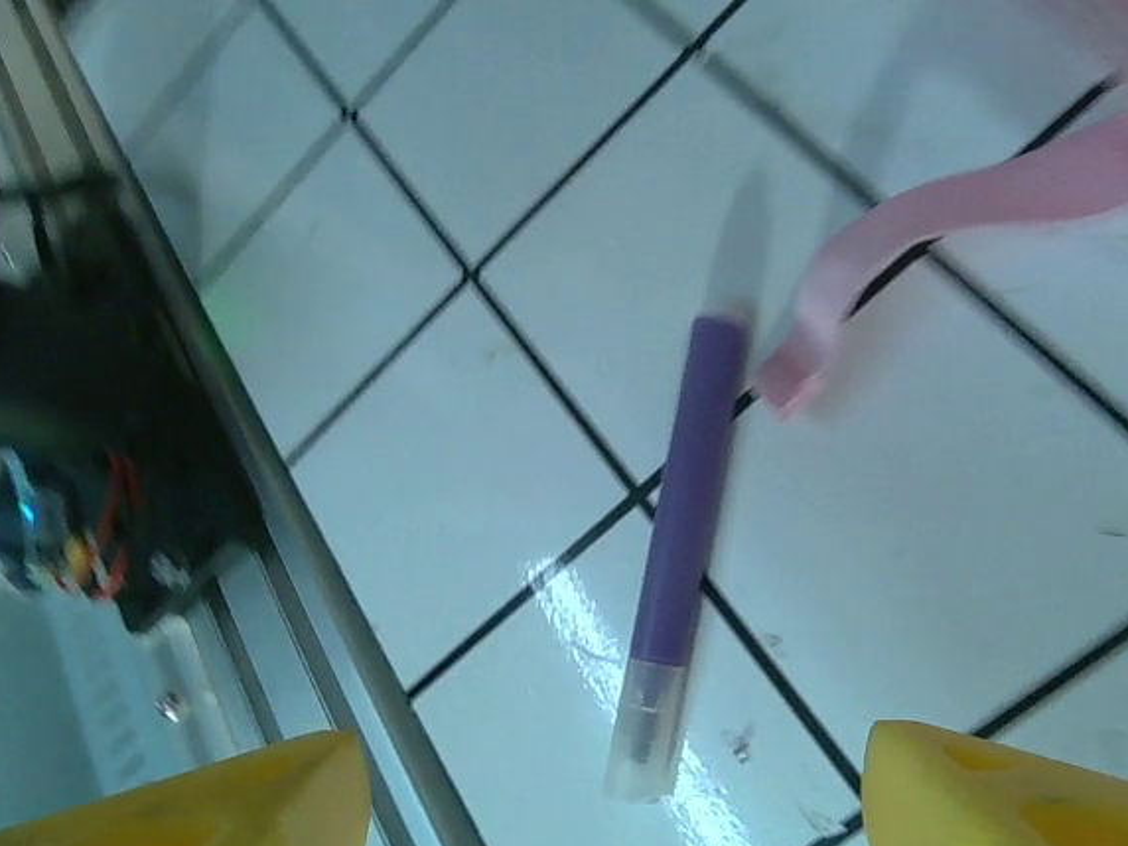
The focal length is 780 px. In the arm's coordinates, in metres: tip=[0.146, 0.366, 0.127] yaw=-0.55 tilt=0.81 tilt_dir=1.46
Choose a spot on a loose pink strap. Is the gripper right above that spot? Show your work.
Loose pink strap: pixel (988, 198)
Going straight down, the gripper lands at: (797, 721)
Error right in the picture ≈ 0.059 m
Error up in the picture ≈ 0.126 m
Picture right, in the arm's axes = (cos(yaw), sin(yaw)) = (cos(-0.55), sin(-0.55)) = (0.853, -0.523)
Picture up, in the arm's axes = (-sin(yaw), cos(yaw)) = (0.523, 0.853)
Move = error right × picture right + error up × picture up = 0.059 × (0.853, -0.523) + 0.126 × (0.523, 0.853) = (0.116, 0.077) m
Target = tip + move = (0.146, 0.366) + (0.116, 0.077) = (0.262, 0.443) m
Length of the move = √(0.116² + 0.077²) = 0.139 m
Lined up (within 0.02 m)? 0.139 ≥ 0.02, so no
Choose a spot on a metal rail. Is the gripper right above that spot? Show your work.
Metal rail: pixel (304, 533)
Going straight down, the gripper lands at: (797, 721)
Error right in the picture ≈ -0.167 m
Error up in the picture ≈ 0.063 m
Picture right, in the arm's axes = (cos(yaw), sin(yaw)) = (cos(-0.55), sin(-0.55)) = (0.853, -0.523)
Picture up, in the arm's axes = (-sin(yaw), cos(yaw)) = (0.523, 0.853)
Move = error right × picture right + error up × picture up = -0.167 × (0.853, -0.523) + 0.063 × (0.523, 0.853) = (-0.110, 0.141) m
Target = tip + move = (0.146, 0.366) + (-0.110, 0.141) = (0.036, 0.507) m
Length of the move = √((-0.110)² + 0.141²) = 0.179 m
Lined up (within 0.02 m)? 0.179 ≥ 0.02, so no
